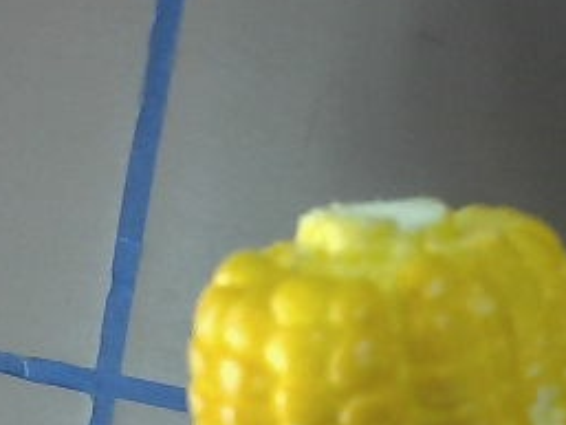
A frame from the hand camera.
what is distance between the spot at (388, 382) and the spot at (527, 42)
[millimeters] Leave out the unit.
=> 288
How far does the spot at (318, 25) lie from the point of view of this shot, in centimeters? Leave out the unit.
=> 38
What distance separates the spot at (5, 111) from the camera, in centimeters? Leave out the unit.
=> 40
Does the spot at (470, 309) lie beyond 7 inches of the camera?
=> No.
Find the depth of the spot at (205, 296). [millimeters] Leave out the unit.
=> 121
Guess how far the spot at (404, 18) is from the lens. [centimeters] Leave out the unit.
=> 38
